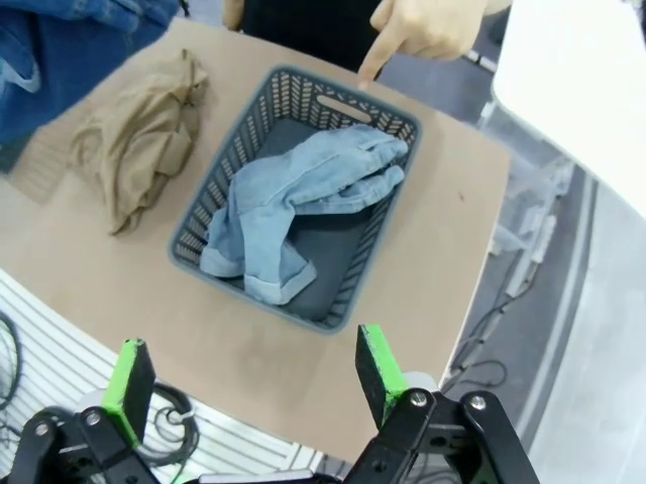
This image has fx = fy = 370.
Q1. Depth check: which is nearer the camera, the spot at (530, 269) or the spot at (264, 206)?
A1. the spot at (264, 206)

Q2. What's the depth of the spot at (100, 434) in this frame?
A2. 7.6 cm

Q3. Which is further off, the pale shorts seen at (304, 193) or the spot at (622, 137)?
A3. the spot at (622, 137)

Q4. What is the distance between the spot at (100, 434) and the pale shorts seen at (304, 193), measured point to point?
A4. 34.4 cm

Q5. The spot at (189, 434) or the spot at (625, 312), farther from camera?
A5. the spot at (625, 312)

